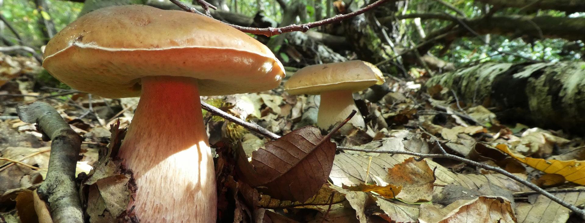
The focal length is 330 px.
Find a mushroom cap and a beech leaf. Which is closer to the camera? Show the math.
Mushroom cap: at (158, 52), depth ≈ 12.9 cm
Beech leaf: at (290, 164), depth ≈ 17.1 cm
Comparison: 12.9 < 17.1
Answer: mushroom cap
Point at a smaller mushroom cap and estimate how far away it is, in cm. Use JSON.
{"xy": [335, 78], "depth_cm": 32.1}
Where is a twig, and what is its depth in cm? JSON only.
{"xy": [240, 121], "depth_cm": 21.6}
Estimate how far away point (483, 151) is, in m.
0.254
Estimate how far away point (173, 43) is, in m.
0.129
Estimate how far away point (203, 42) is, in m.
0.132
